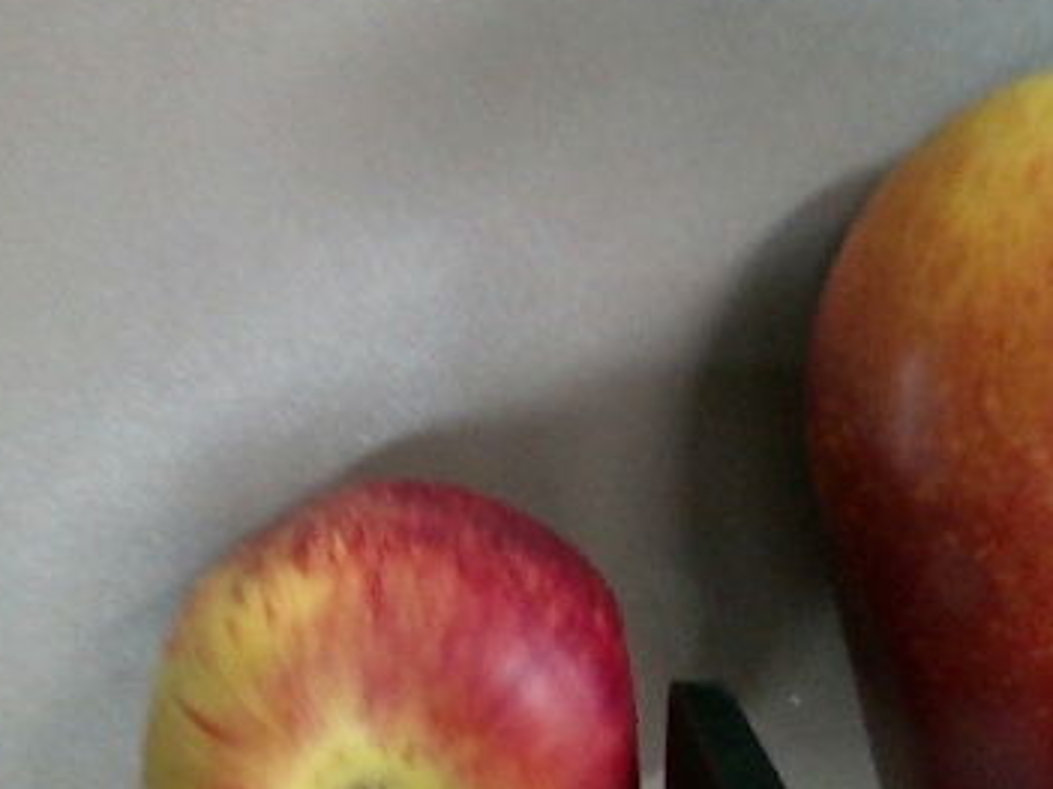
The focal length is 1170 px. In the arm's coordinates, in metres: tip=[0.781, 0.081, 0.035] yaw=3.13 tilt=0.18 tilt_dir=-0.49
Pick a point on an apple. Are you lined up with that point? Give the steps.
Apple: pixel (391, 784)
Spot straight below the gripper: (323, 743)
Gap right in the image ~ 0.014 m
Gap up in the image ~ 0.005 m (measured parallel to the ground, though from here the point appears below the landing spot)
Image right, in the arm's axes = (cos(yaw), sin(yaw)) = (cos(3.13), sin(3.13)) = (-1.000, 0.012)
Image up, in the arm's axes = (-sin(yaw), cos(yaw)) = (-0.012, -1.000)
Move = gap right * image right + gap up * image up = 0.014 * (-1.000, 0.012) + 0.005 * (-0.012, -1.000) = (-0.014, -0.005) m
Goal = tip + move = (0.781, 0.081) + (-0.014, -0.005) = (0.767, 0.076) m
Distance to move = sqrt((-0.014)**2 + (-0.005)**2) = 0.015 m
Lined up (within 0.02 m)? 0.015 < 0.02, so yes
